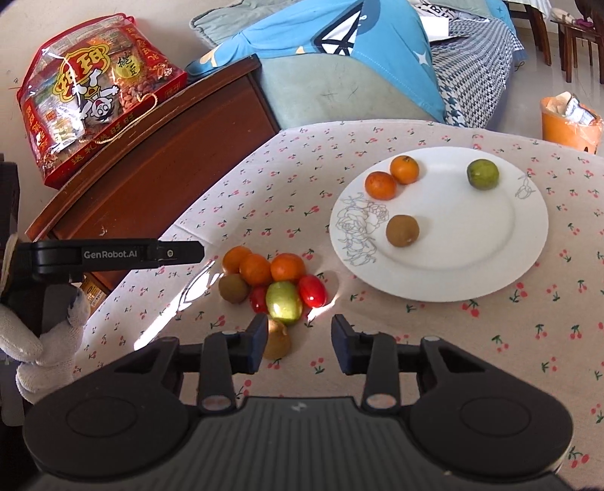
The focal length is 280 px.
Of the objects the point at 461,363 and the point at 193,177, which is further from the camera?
the point at 193,177

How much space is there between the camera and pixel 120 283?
373 mm

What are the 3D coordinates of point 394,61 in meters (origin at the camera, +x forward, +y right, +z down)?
(0.294, 0.129, -0.256)

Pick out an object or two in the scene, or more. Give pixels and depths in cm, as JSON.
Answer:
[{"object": "green fruit", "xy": [483, 173], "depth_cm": 20.8}, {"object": "dark wooden cabinet", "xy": [150, 159], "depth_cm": 38.0}, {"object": "yellow-brown fruit", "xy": [278, 342], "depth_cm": 19.5}, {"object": "red snack bag", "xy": [94, 98], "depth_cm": 40.2}, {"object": "brown kiwi", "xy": [402, 230], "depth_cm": 20.8}, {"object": "white plate", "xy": [490, 264], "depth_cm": 16.8}]

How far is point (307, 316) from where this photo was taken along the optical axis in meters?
0.219

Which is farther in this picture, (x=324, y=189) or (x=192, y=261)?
(x=324, y=189)

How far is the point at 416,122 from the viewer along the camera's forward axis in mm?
347

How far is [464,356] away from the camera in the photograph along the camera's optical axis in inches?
2.74

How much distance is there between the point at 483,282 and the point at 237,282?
0.201 metres

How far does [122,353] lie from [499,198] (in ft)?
1.419

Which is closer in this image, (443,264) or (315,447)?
(315,447)

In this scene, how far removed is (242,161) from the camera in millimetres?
487

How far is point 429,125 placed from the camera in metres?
0.332

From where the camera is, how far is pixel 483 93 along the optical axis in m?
0.545

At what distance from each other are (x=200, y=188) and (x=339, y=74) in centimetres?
29.7

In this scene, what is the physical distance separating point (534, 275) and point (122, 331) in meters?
0.435

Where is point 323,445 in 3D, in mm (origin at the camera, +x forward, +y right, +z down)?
(44, 5, 36)

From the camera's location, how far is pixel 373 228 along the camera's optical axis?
250mm
